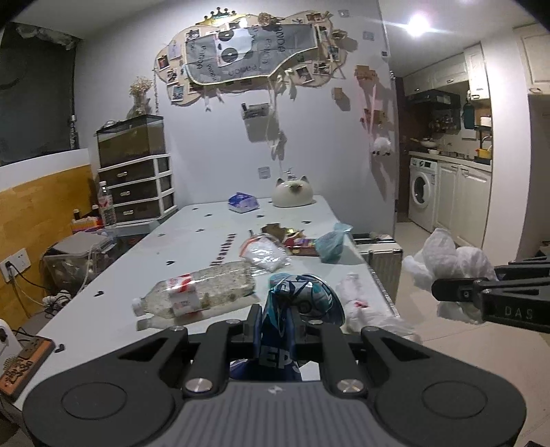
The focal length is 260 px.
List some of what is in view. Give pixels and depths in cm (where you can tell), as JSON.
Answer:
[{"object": "white table", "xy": [193, 241], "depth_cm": 79.9}, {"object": "clear bag", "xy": [265, 254]}, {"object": "teal bag", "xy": [332, 242], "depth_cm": 56.9}, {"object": "tissue pack", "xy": [243, 202], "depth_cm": 104.1}, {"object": "crushed blue Pepsi can", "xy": [292, 303], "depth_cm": 15.6}, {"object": "washing machine", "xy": [423, 193], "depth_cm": 262.5}]

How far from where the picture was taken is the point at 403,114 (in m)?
2.809

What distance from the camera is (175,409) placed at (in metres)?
0.050

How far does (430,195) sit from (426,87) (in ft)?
4.338

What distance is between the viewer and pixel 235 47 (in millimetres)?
940

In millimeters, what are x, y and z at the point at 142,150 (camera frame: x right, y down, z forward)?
(-597, -458, 985)

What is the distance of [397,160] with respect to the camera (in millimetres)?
1153

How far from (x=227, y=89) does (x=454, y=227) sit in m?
2.370

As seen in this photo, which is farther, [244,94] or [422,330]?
[422,330]

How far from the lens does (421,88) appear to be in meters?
2.252

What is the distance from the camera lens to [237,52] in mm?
950

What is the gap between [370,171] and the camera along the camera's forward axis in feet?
3.882

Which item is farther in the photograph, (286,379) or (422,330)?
(422,330)

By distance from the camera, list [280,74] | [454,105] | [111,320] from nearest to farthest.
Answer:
[111,320], [280,74], [454,105]

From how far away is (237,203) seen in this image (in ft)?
3.442

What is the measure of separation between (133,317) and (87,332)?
10.6 cm

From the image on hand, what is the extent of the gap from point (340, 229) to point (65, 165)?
1407 millimetres

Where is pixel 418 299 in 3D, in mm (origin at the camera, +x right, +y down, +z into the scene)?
(1013, 337, 1589)
